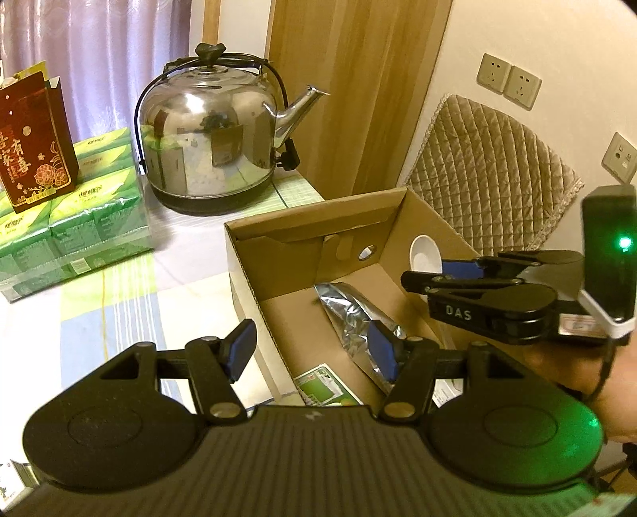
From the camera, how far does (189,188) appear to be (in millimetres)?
410

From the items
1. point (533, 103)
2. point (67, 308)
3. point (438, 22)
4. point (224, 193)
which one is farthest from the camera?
point (438, 22)

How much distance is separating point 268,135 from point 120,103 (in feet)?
3.382

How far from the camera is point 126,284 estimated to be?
1.072 ft

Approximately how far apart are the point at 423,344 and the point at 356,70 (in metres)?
0.653

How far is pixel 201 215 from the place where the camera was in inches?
17.07

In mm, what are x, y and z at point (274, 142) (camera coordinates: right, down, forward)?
(-63, -176, 441)

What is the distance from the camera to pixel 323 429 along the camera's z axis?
0.055 m

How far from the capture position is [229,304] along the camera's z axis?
13.33 inches

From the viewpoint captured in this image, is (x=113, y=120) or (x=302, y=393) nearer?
(x=302, y=393)

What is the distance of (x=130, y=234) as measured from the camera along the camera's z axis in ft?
1.060

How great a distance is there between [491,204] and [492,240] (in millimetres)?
87

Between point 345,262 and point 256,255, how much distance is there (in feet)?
0.414

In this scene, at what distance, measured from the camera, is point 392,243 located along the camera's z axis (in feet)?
1.248

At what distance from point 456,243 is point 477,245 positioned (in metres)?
0.470

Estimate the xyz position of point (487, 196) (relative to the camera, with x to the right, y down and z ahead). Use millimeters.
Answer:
(419, -142, 624)

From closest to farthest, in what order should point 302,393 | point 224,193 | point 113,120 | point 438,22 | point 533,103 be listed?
point 302,393 < point 224,193 < point 533,103 < point 438,22 < point 113,120

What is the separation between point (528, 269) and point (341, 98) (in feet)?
1.886

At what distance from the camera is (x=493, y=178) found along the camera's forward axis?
1.969 feet

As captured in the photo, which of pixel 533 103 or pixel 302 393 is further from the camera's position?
pixel 533 103

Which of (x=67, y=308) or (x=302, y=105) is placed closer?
(x=67, y=308)

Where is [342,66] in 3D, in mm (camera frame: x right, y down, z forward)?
(61, -406, 548)

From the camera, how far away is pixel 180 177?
0.398 metres
